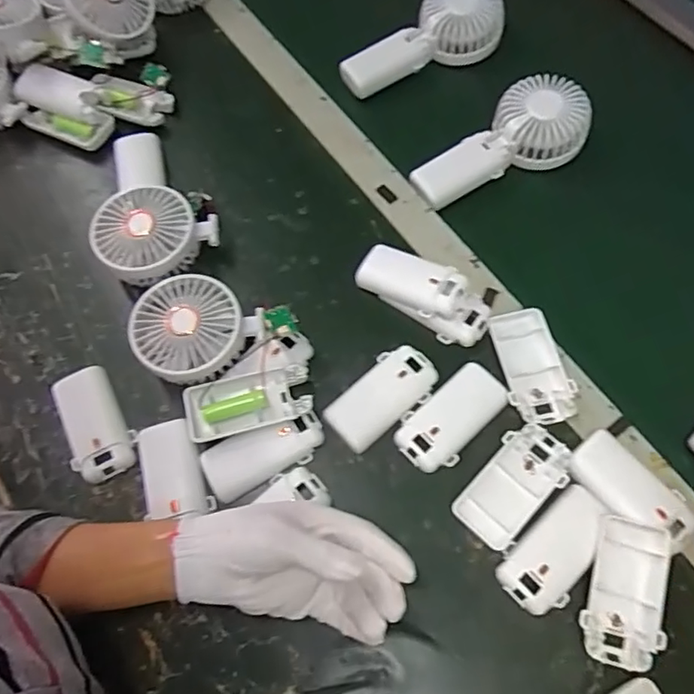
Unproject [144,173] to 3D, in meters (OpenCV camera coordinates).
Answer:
(-0.211, -0.180, 0.580)

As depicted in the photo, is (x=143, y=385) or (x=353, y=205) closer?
(x=143, y=385)

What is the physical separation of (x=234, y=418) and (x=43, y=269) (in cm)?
25.4

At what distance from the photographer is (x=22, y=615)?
0.991ft

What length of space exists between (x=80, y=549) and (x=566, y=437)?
362mm

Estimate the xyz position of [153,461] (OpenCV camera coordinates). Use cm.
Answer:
(-15.5, 9.2, 44.5)

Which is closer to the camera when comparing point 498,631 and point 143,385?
point 498,631

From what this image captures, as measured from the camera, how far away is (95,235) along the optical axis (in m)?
0.486

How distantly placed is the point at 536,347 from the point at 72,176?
1.598ft

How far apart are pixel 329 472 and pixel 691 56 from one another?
2.069 feet

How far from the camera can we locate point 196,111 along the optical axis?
2.008 ft

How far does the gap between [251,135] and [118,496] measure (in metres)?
0.378

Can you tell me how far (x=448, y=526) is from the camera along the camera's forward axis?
0.416 m

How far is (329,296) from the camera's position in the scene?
0.495 m

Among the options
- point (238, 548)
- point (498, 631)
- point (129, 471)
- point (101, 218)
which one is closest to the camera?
point (238, 548)

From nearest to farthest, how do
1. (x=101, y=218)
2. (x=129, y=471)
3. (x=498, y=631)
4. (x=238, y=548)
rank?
(x=238, y=548)
(x=498, y=631)
(x=129, y=471)
(x=101, y=218)

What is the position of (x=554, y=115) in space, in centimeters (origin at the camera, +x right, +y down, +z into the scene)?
(19.8, -22.1, 53.7)

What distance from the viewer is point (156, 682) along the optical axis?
1.254ft

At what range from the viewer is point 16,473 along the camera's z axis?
0.444 metres

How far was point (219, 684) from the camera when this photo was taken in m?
0.379

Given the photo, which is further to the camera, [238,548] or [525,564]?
[525,564]

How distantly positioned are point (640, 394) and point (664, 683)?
29.2 cm

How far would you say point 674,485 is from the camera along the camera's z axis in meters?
0.425
